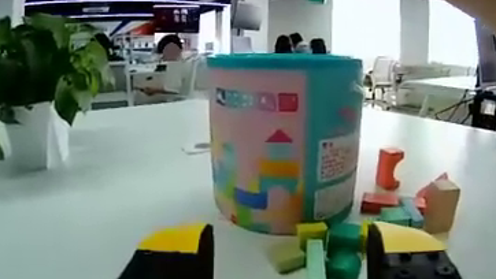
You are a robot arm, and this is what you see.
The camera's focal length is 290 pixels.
1. Should the camera swing right or left to carry the potted plant away from the centre of the view?
Options: right | left
right
2. If this photo were rotated 180 degrees, would the potted plant end up right of centre?
Options: no | yes
yes
